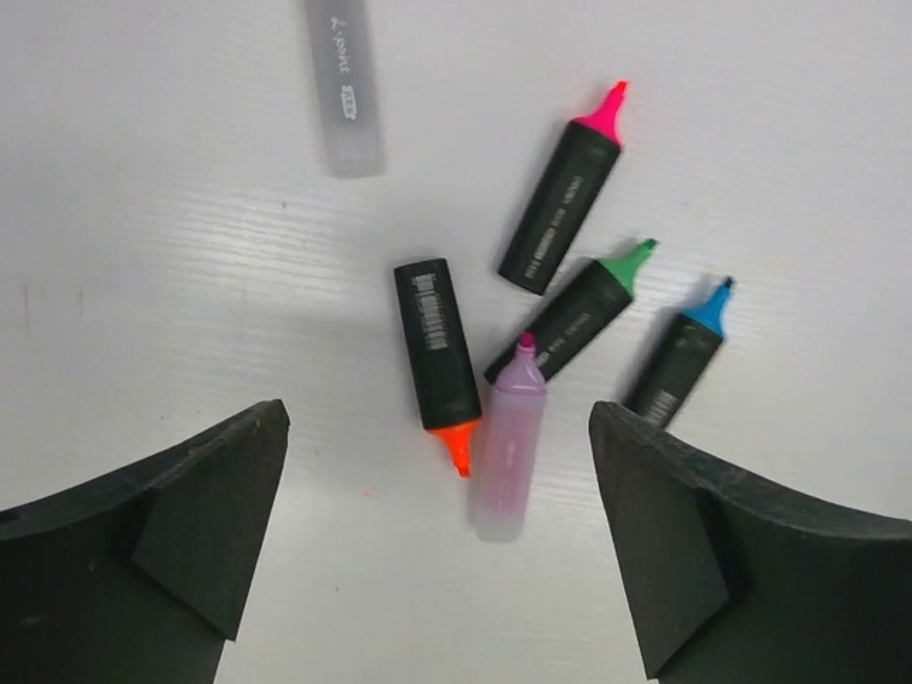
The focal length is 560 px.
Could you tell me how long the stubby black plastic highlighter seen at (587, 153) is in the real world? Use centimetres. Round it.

10 cm.

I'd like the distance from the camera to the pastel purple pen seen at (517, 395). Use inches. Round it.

9 in.

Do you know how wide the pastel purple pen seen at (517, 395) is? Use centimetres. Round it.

2 cm.

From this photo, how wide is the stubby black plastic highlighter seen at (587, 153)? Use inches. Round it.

1 in.

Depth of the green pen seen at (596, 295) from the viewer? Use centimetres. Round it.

25 cm.

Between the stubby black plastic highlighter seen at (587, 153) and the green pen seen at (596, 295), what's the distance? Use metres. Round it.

0.06 m.

